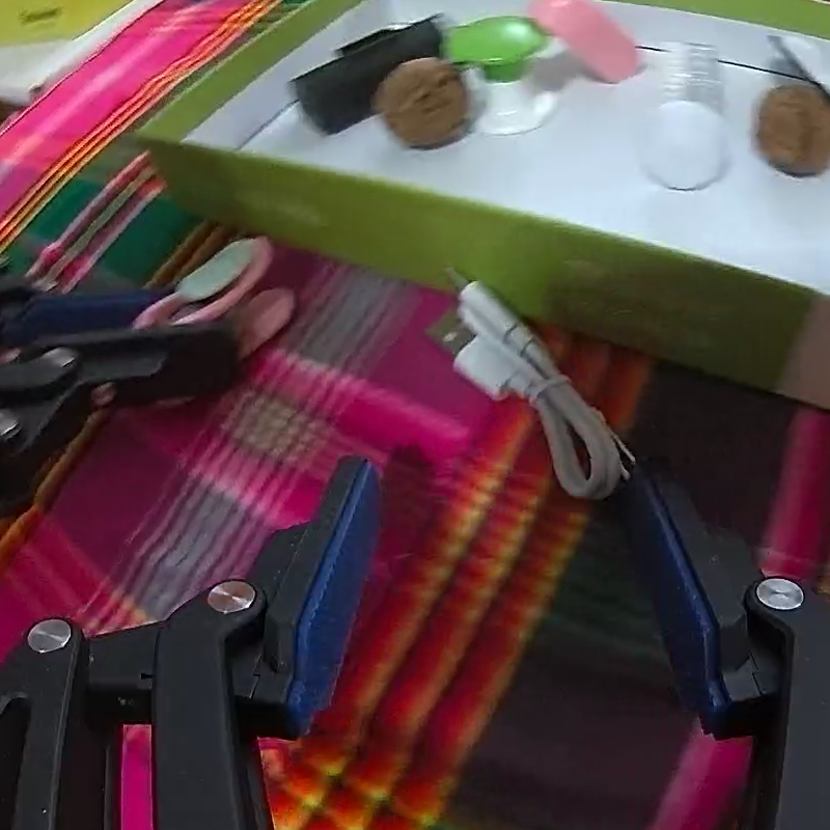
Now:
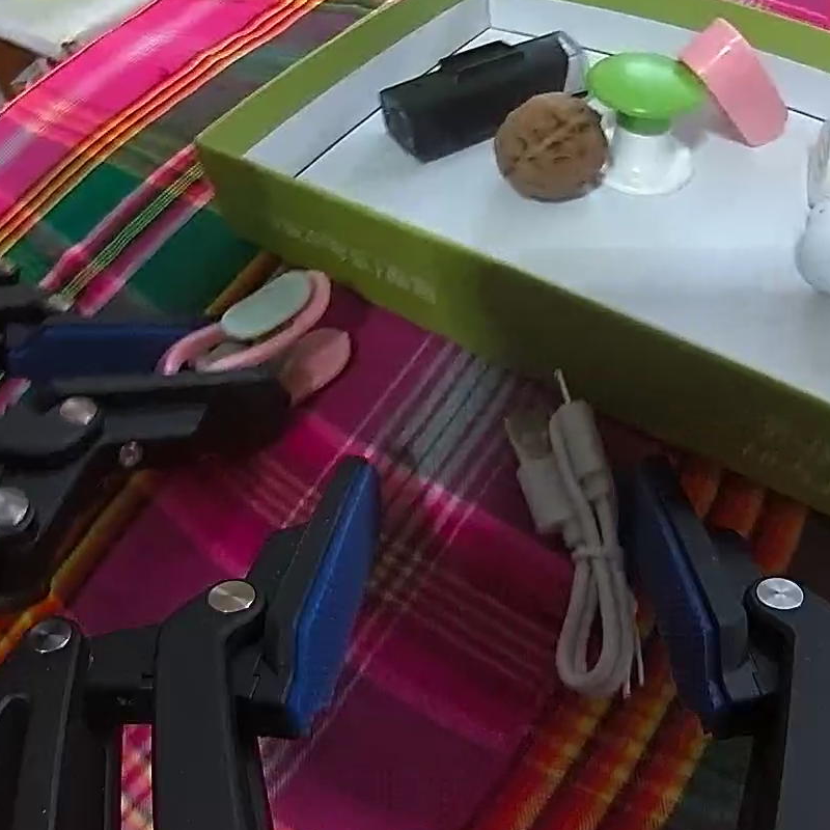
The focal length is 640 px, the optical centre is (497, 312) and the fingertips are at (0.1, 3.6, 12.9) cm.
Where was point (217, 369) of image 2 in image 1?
[177, 324]
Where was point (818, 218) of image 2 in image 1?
[649, 122]
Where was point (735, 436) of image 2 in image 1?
[592, 304]
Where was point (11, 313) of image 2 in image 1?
[3, 296]
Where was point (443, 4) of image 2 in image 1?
[345, 5]
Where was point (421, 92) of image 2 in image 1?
[324, 77]
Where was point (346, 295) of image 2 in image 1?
[282, 253]
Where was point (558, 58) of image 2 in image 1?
[436, 34]
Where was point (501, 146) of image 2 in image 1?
[381, 107]
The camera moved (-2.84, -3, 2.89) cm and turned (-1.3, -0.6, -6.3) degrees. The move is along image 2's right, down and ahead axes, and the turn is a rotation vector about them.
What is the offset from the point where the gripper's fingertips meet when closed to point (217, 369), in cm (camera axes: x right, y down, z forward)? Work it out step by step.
Match in image 1: (177, 324)
Lens distortion: too large to triangulate
Depth by eye ≈ 12.5 cm
Right of the camera ≈ -5.9 cm
Down from the camera ≈ 1.2 cm
From the fingertips = (right, down, depth) - fingertips = (-5.9, 1.2, 12.5) - (0.1, 3.6, 12.9) = (-6.0, -2.4, -0.4) cm
Between the fingers? no
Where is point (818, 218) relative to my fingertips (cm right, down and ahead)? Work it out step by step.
Match in image 1: (649, 122)
Lens distortion: too large to triangulate
Depth by eye ≈ 14.3 cm
Right of the camera ≈ 7.9 cm
Down from the camera ≈ -2.3 cm
From the fingertips = (right, down, depth) - fingertips = (7.9, -2.3, 14.3) - (0.1, 3.6, 12.9) = (7.8, -5.9, 1.4) cm
Between the fingers? no
